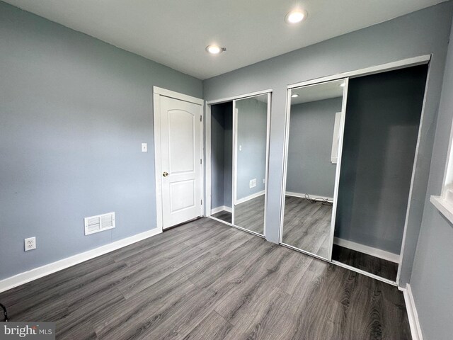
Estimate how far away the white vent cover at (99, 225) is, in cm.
214.1
